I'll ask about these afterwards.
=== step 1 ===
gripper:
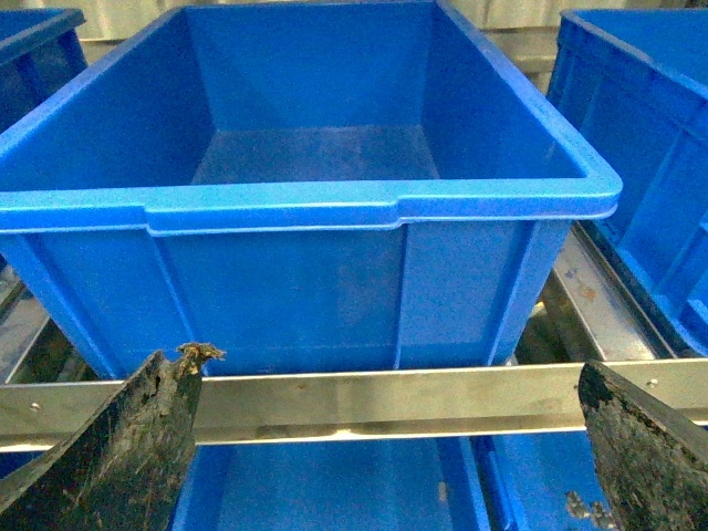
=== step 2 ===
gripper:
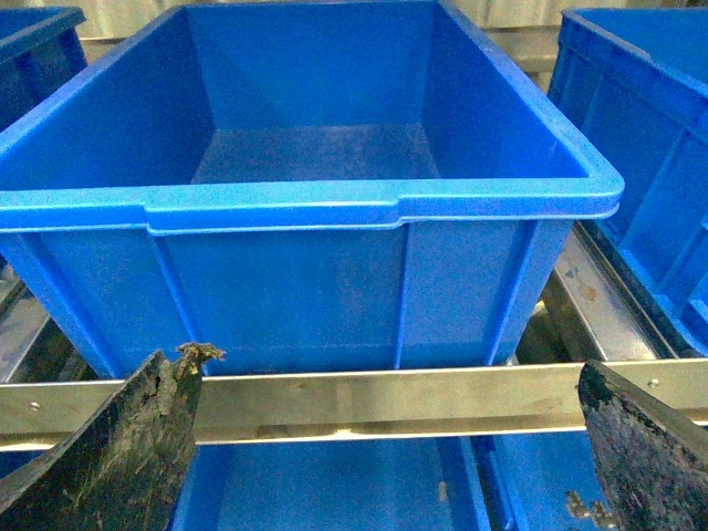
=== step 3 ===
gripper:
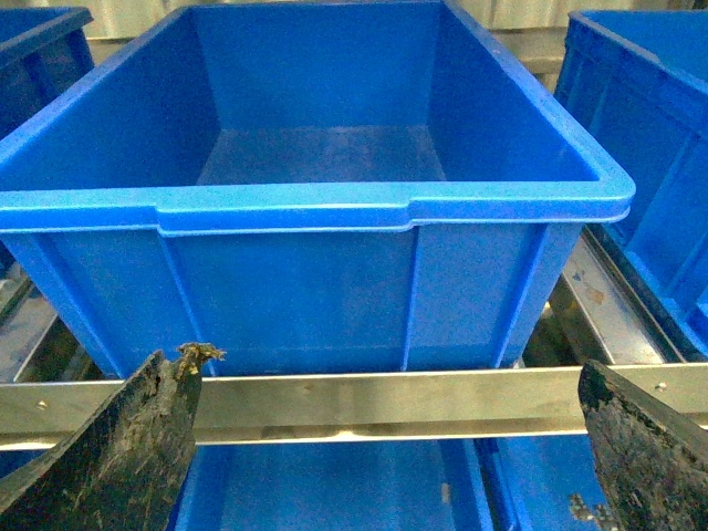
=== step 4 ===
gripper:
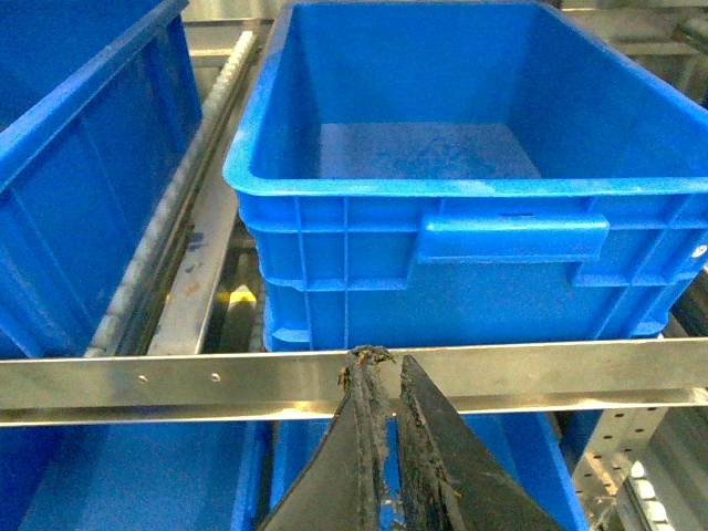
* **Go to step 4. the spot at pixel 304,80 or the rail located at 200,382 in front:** the rail located at 200,382
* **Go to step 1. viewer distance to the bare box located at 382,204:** 20 cm
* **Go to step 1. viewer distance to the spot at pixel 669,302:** 37 cm
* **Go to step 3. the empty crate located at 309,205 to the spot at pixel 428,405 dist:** 17 cm
